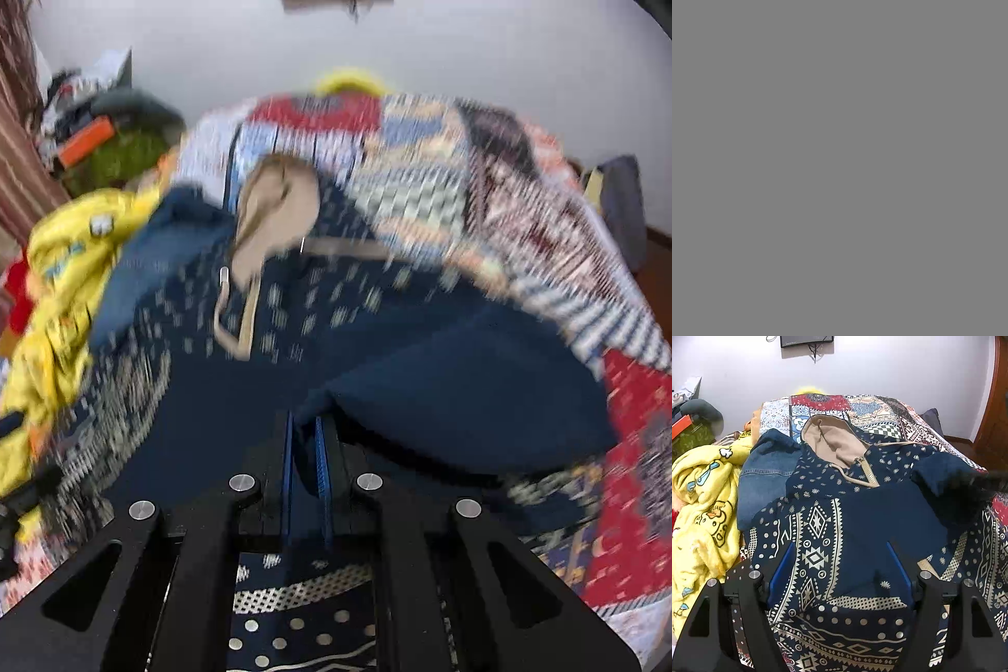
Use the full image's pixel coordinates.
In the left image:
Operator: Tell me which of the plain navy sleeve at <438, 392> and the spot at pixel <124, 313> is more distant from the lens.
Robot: spot at pixel <124, 313>
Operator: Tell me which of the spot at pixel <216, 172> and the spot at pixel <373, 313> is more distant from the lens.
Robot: spot at pixel <216, 172>
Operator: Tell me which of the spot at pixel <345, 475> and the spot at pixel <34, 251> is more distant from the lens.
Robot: spot at pixel <34, 251>
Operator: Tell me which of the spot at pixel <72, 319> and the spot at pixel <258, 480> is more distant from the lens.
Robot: spot at pixel <72, 319>
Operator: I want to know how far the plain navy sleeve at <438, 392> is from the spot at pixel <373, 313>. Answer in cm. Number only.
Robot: 6.6
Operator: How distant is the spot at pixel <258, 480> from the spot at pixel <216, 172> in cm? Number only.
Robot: 48.1
